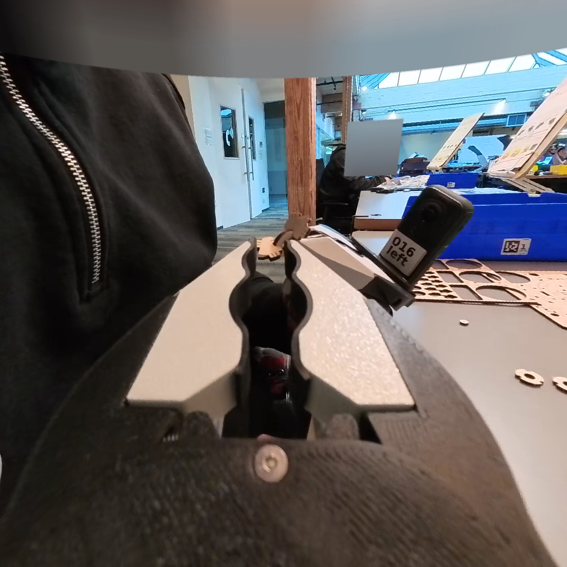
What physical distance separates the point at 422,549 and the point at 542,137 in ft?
4.764

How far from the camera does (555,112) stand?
3.410ft

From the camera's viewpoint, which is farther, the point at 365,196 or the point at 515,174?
the point at 365,196

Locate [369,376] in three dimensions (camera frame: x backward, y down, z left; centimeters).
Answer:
(-7.2, 2.2, -2.1)

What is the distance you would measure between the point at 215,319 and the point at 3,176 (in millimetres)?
114

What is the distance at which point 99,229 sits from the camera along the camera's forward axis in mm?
149

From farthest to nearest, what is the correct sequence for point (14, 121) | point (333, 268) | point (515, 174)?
1. point (515, 174)
2. point (333, 268)
3. point (14, 121)

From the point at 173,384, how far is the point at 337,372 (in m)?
0.039

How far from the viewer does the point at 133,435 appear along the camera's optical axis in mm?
58

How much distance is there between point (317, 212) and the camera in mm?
2473

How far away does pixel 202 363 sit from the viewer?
0.073 metres

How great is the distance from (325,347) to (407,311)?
0.322 metres

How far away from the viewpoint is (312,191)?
2.010m

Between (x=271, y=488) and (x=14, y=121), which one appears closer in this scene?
(x=271, y=488)

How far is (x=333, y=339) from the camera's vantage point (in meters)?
0.081

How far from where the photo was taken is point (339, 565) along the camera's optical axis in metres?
0.042

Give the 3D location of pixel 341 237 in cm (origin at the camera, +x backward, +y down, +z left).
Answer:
(-23.9, -3.9, -4.9)

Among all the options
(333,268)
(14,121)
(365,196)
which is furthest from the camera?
(365,196)

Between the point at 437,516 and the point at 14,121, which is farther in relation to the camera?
the point at 14,121

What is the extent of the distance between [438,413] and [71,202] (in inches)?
6.66

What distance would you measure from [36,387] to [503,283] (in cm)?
52.2

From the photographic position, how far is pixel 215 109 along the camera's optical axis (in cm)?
432.7

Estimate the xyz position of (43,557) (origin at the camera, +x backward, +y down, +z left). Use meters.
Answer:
(-0.041, 0.038, 0.034)
